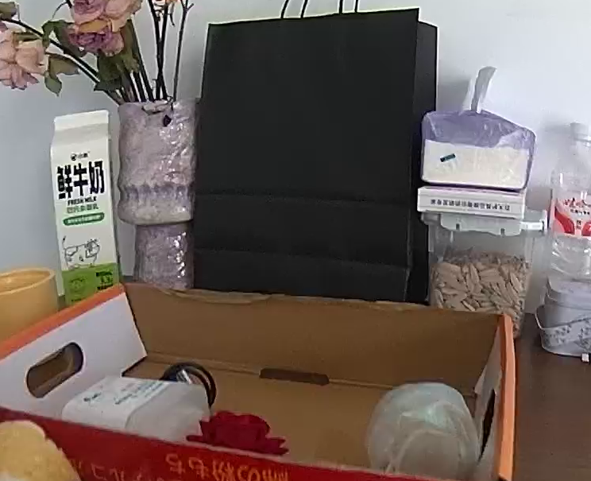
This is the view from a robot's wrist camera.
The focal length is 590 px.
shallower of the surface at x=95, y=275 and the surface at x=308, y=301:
surface at x=308, y=301
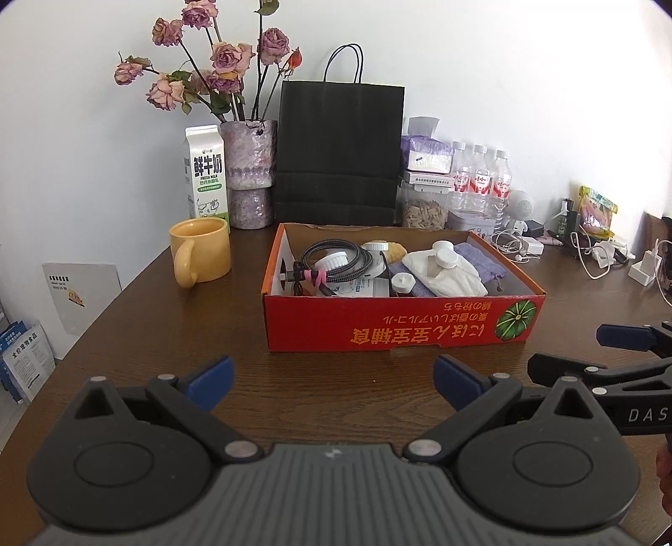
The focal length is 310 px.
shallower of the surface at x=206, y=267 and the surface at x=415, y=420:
surface at x=415, y=420
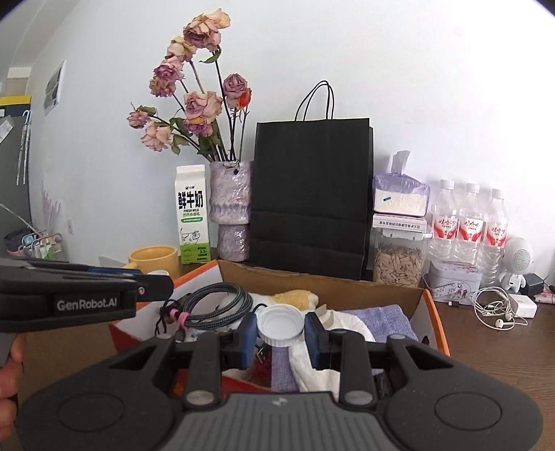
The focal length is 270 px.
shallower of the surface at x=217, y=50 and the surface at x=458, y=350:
surface at x=458, y=350
